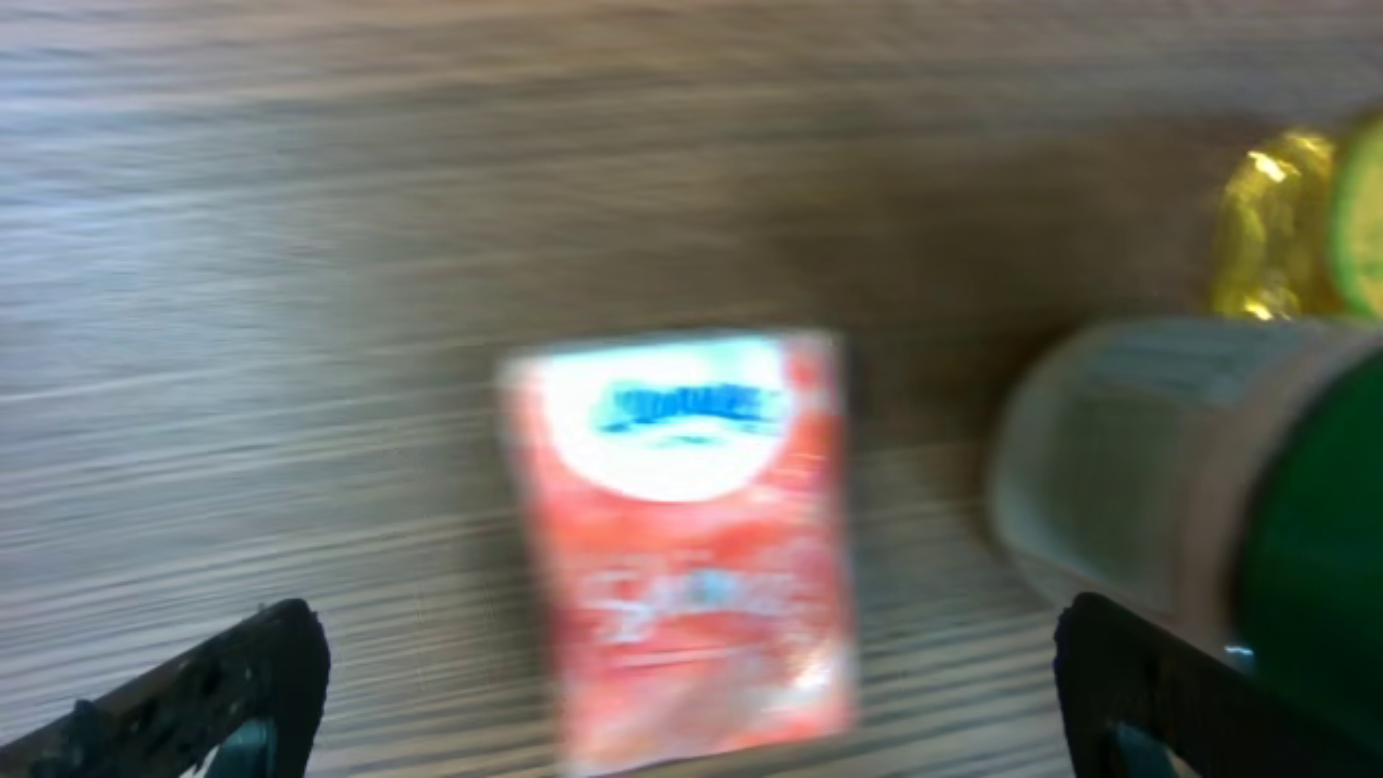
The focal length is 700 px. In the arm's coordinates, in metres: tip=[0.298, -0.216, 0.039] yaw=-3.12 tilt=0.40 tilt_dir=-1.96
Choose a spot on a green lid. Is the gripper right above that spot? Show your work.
Green lid: pixel (1308, 616)
Where the gripper would land: (667, 584)
Offset right in the image ≈ 0.074 m
Offset up in the image ≈ 0.006 m (as if seen from straight overhead; perspective puts the point's pixel below the landing spot)
Image right, in the arm's axes = (cos(yaw), sin(yaw)) = (cos(-3.12), sin(-3.12)) = (-1.000, -0.022)
Image up, in the arm's axes = (-sin(yaw), cos(yaw)) = (0.022, -1.000)
Move = offset right · image right + offset up · image up = 0.074 · (-1.000, -0.022) + 0.006 · (0.022, -1.000) = (-0.074, -0.008) m
New position = tip + move = (0.298, -0.216) + (-0.074, -0.008) = (0.224, -0.224) m
Length of the move = √((-0.074)² + (-0.008)²) = 0.074 m
Lined up (within 0.02 m)? 0.074 ≥ 0.02, so no
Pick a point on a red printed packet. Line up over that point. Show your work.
Red printed packet: pixel (675, 431)
Where the gripper would land: (667, 584)
Offset right in the image ≈ 0.002 m
Offset up in the image ≈ 0.025 m
Image right, in the arm's axes = (cos(yaw), sin(yaw)) = (cos(-3.12), sin(-3.12)) = (-1.000, -0.022)
Image up, in the arm's axes = (-sin(yaw), cos(yaw)) = (0.022, -1.000)
Move = offset right · image right + offset up · image up = 0.002 · (-1.000, -0.022) + 0.025 · (0.022, -1.000) = (-0.001, -0.025) m
New position = tip + move = (0.298, -0.216) + (-0.001, -0.025) = (0.297, -0.241) m
Length of the move = √((-0.001)² + (-0.025)²) = 0.025 m
Lined up to begin with (within 0.02 m)? 0.025 ≥ 0.02, so no
